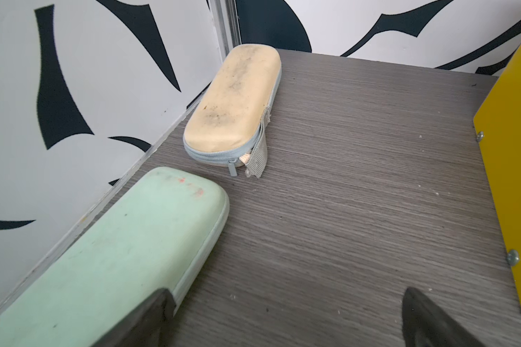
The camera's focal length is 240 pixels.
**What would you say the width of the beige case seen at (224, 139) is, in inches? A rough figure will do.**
3 in

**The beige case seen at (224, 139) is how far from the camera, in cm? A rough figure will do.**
21 cm

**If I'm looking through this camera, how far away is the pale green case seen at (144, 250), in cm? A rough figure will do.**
14 cm

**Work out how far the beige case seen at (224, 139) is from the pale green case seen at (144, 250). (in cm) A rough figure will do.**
10 cm

